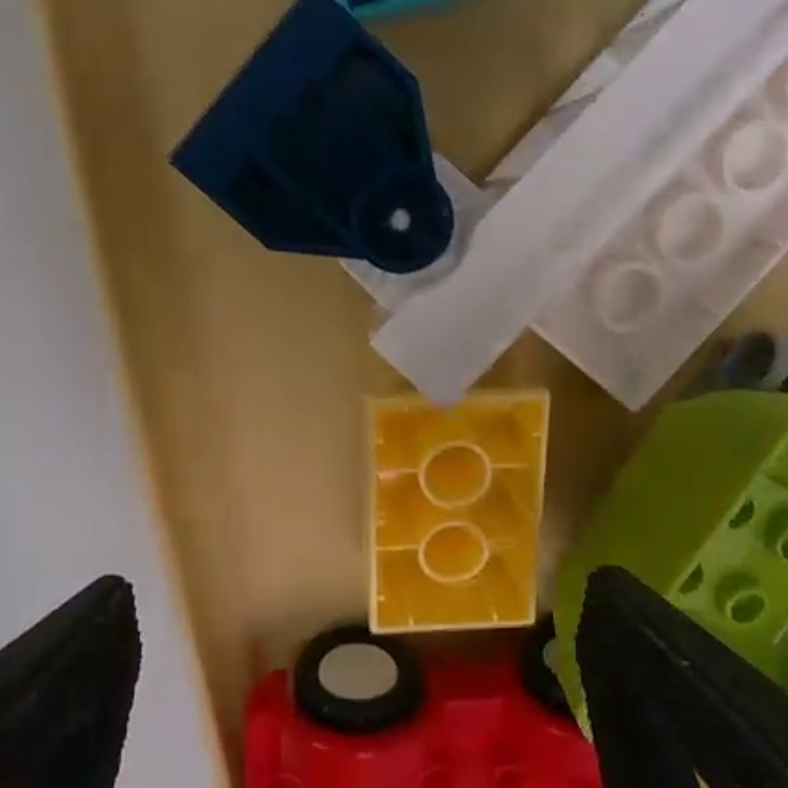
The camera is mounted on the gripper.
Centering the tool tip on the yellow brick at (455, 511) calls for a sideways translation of 1.8 cm to the right.
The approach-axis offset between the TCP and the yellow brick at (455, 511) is 4.1 cm.
